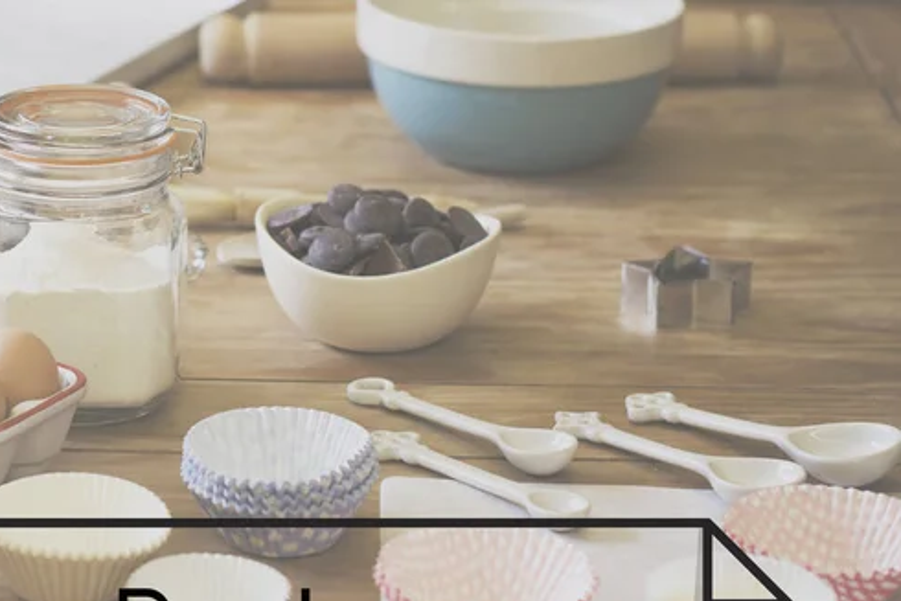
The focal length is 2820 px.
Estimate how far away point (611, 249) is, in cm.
159.3
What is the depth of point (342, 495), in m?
1.201
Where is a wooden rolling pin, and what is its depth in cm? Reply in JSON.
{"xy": [344, 61], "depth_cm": 194.5}
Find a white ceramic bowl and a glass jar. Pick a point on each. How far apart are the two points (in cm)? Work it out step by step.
White ceramic bowl: pixel (377, 296), depth ≈ 139.0 cm
Glass jar: pixel (83, 236), depth ≈ 132.0 cm
Gap in the image plane ≈ 14.1 cm
Depth gap = 139.0 − 132.0 = 7.0 cm
Straight-line distance = √(gap in the image plane² + depth gap²) = √(14.1² + 7.0²) = 15.7 cm
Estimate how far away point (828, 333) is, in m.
1.465
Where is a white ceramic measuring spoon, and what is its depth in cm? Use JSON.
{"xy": [798, 443], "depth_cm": 130.6}
